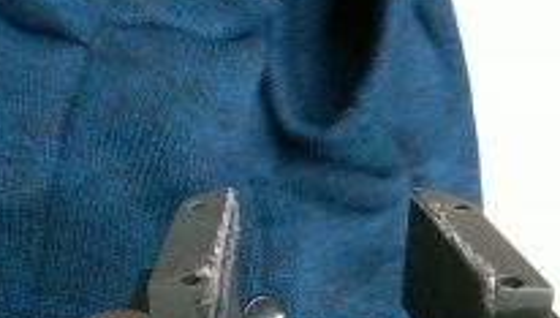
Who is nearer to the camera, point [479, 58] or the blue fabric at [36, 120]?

The blue fabric at [36, 120]

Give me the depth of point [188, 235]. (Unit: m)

Approx. 0.085m

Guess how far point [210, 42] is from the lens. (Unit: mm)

Approx. 180mm

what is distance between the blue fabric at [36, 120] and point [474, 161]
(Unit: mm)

Approx. 158mm

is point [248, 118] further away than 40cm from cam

No

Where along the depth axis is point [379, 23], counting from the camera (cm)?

Approx. 19.3cm

